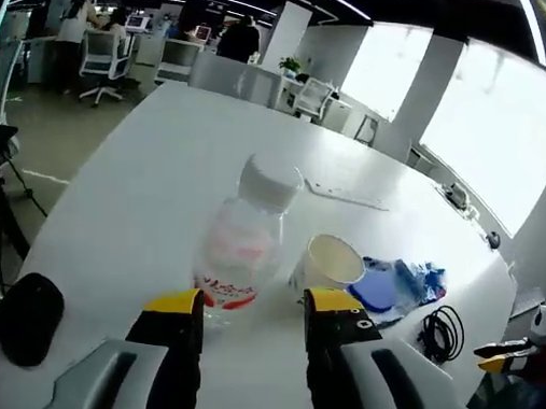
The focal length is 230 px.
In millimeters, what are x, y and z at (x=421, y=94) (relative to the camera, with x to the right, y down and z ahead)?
(2162, -1511, 2453)

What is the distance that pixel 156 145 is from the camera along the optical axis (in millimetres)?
394

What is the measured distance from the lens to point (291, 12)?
13.254ft

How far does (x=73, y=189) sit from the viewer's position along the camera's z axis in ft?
0.76

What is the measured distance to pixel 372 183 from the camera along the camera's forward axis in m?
0.71

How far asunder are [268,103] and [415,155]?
2.02m

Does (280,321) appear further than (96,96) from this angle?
No

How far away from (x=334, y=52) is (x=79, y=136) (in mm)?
5340

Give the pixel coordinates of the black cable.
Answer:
[442, 332]

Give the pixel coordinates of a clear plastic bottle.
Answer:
[242,231]

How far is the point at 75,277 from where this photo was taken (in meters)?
0.16

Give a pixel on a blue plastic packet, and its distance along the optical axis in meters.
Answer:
[390,286], 0.331 meters

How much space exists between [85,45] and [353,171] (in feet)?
9.30

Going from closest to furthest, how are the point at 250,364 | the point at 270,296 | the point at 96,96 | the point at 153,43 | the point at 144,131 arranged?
the point at 250,364 < the point at 270,296 < the point at 144,131 < the point at 96,96 < the point at 153,43

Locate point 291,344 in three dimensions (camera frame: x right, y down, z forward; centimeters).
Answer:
(2.3, 15.5, 21.6)

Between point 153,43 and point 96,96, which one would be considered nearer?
point 96,96

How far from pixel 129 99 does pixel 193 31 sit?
124.1 cm

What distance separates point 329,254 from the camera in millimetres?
250

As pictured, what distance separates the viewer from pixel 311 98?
10.263ft

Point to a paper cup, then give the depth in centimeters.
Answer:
(332, 262), 24.8 centimeters

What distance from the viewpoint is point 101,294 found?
0.17 m
